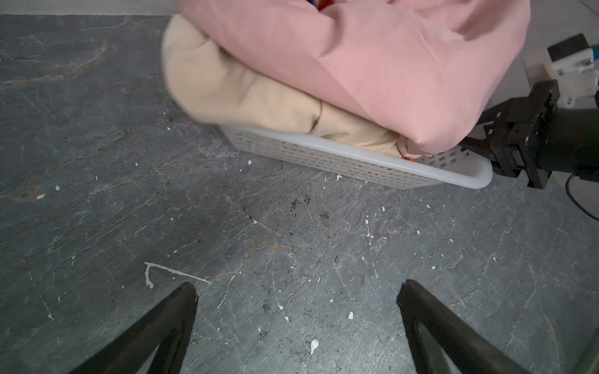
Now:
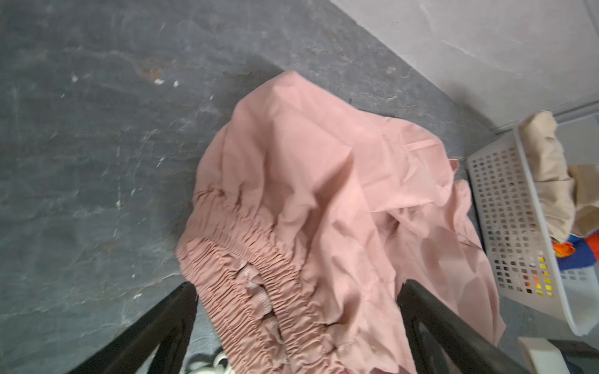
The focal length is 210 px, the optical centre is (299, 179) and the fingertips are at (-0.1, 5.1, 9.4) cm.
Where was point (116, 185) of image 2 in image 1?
[41, 302]
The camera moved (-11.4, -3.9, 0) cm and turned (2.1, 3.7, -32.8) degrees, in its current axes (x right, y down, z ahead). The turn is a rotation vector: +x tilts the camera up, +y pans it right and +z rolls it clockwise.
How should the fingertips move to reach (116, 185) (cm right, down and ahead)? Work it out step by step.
Match in image 1: (41, 302)
Lens distortion: small
Without the rotation = (41, 302) rotated by (-2.1, -3.7, 32.8) degrees = (-30, 142)
Disparity in x = -30 - 116 = -146 px
Pixels from centre = -30 - 299 = -329 px
Depth = (focal length · move right - pixels from centre · move ahead) / disparity = (210 · (-11.4) - (-329) · 0) / (-146) = (-2394 - 0) / (-146) = -2394 / (-146) = 16.4 cm
Right of the camera = (x - centre x) · depth / focal length = (116 - 299) · 16.4 / 210 = -14.3 cm
Down from the camera = (y - centre y) · depth / focal length = (185 - 179) · 16.4 / 210 = 0.5 cm
Offset = (right, down, depth) - fingertips = (-14.3, 0.5, 16.4) - (-0.1, 5.1, 9.4) = (-14.2, -4.6, 7.0) cm
Between the fingers? no
